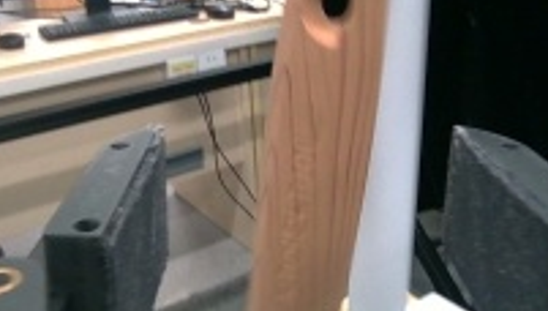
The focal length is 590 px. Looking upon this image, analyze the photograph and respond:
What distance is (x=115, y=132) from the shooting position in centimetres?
146.7

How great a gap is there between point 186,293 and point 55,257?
1712 mm

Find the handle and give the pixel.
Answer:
(314, 154)

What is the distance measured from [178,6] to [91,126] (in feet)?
1.660

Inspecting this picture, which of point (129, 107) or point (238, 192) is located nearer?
point (129, 107)

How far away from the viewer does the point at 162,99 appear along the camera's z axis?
115.2cm

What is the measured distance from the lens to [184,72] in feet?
4.895

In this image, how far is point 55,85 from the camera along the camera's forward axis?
4.322 ft

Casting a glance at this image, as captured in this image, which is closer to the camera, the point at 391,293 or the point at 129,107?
the point at 391,293

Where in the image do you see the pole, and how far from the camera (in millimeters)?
(391, 154), 167 millimeters

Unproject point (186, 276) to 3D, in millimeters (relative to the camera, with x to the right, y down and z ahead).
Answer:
(-266, 365, 1783)

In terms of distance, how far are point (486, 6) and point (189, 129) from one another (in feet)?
2.607

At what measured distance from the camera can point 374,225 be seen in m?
0.178

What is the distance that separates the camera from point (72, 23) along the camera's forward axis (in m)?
1.610

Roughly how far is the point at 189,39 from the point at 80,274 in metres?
1.467

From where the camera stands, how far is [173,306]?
5.462ft

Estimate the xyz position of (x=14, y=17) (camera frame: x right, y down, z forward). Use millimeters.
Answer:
(-798, -423, 1767)

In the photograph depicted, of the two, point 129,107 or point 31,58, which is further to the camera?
point 31,58

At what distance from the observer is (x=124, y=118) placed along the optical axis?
1469 millimetres
